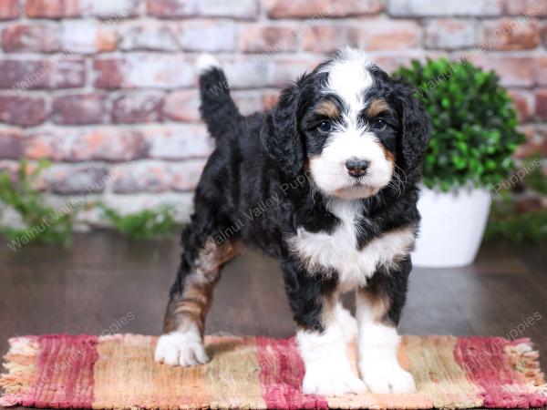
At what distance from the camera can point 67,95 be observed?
5.23 metres

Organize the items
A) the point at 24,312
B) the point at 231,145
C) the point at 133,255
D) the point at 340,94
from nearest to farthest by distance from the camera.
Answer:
the point at 340,94 < the point at 231,145 < the point at 24,312 < the point at 133,255

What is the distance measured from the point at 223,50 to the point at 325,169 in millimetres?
2611

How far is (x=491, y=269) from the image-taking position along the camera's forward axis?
4.77 metres

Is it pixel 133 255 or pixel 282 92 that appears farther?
pixel 133 255

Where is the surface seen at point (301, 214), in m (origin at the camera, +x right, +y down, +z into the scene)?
(0.09, 0.03, 2.95)

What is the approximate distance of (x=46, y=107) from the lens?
5.25 metres

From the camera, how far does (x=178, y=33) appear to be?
5.18m

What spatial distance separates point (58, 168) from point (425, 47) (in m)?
2.13

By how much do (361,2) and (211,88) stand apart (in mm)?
1894

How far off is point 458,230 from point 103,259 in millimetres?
1770

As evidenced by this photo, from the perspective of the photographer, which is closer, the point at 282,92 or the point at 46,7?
the point at 282,92

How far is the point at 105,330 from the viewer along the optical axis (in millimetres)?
3766

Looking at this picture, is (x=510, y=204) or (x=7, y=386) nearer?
(x=7, y=386)

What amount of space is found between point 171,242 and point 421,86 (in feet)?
5.32

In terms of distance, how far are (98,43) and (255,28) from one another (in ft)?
2.79

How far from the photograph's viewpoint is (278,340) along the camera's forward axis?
3.58 meters

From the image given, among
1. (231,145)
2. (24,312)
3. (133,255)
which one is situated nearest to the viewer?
(231,145)

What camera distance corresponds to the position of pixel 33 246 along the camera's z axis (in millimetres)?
5023

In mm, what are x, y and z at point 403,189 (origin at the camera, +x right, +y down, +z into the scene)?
(403, -49, 2986)

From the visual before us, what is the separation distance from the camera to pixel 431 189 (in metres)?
4.62

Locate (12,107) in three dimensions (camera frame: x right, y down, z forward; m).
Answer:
(-1.42, -0.53, 5.23)

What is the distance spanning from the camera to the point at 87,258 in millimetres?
4859
